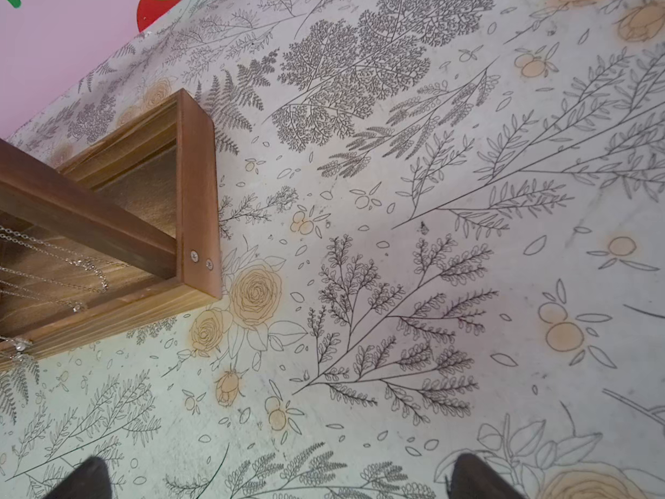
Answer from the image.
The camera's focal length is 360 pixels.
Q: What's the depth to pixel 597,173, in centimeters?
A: Roughly 19.0cm.
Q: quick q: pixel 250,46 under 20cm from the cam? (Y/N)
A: N
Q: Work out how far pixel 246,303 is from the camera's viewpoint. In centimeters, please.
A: Looks like 23.0cm.
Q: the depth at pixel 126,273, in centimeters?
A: Close to 27.7cm.
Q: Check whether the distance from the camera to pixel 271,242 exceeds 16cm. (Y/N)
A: Y
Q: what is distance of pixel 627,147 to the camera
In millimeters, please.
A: Looks like 189mm.
